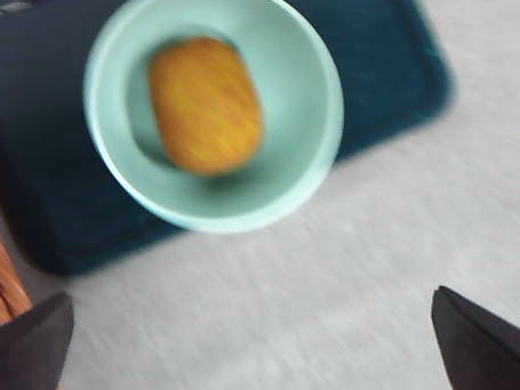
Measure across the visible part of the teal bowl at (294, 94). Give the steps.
True span ≈ 12.4 cm
Opposite edges: (126, 190), (300, 16)
Span in pixels = √((300 - 126)² + (190 - 16)²) = 246 px
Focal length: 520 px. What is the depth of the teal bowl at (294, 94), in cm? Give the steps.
Distance = focal length · true span / span in pixels = 520 · 12.4 / 246 = 26.2 cm
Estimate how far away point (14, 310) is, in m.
0.22
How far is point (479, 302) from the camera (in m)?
0.32
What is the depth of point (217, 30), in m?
0.29
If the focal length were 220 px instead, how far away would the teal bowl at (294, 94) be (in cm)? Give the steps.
Distance = focal length · true span / span in pixels = 220 · 12.4 / 246 = 11.1 cm
